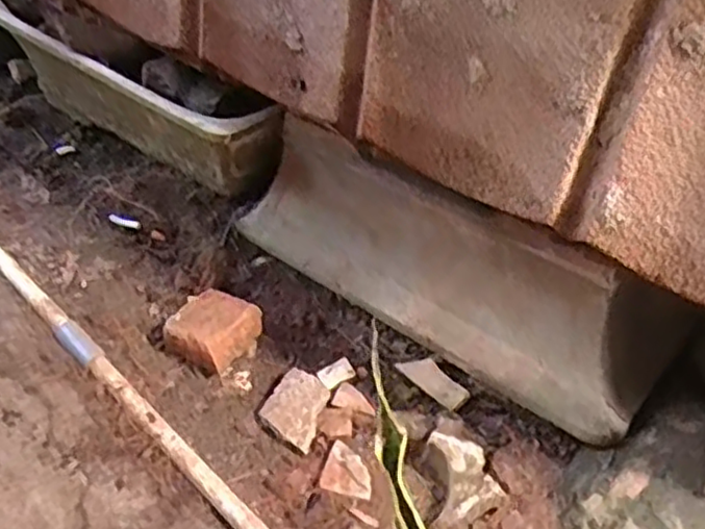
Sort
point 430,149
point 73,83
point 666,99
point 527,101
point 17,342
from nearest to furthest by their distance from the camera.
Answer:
point 666,99 → point 527,101 → point 430,149 → point 17,342 → point 73,83

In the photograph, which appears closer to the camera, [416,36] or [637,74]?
[637,74]

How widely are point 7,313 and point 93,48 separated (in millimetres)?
420

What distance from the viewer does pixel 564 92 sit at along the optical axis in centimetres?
48.3

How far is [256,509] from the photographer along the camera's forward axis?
0.716 metres

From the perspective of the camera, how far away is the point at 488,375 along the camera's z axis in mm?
787

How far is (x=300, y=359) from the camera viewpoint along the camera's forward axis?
0.873 m

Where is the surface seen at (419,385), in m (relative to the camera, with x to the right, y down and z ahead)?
(0.076, 0.138, 0.825)

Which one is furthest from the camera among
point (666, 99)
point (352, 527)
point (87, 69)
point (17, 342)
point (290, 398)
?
point (87, 69)

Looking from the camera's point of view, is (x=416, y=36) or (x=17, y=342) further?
(x=17, y=342)

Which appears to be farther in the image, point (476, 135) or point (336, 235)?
point (336, 235)

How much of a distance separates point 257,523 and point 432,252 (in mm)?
337

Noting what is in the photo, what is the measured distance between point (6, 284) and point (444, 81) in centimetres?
67.8

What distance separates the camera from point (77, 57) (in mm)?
1051

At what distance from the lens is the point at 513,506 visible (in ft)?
2.265

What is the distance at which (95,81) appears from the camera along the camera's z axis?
1.049m

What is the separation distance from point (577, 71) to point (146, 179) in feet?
2.538

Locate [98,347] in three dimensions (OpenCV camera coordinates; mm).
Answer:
(-303, 99, 865)

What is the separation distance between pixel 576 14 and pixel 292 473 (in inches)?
20.25

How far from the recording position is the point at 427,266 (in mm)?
821

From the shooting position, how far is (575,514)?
0.679m

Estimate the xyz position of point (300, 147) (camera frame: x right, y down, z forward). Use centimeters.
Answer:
(-6.4, -14.3, 88.8)

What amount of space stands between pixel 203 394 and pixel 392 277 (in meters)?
0.259
